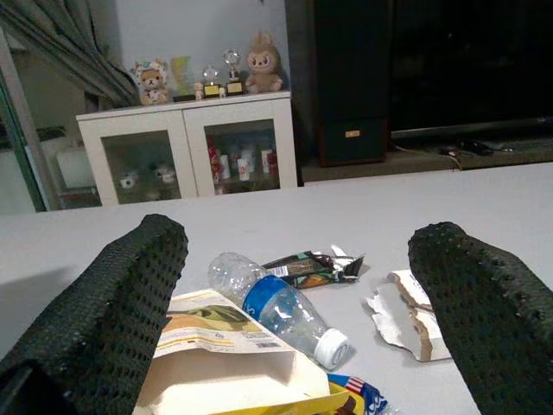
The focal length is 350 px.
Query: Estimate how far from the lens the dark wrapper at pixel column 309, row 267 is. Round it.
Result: 37 cm
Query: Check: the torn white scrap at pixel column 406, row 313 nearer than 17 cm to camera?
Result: no
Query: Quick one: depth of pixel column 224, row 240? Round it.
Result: 52 cm
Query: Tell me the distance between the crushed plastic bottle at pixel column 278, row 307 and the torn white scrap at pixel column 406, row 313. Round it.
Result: 12 cm
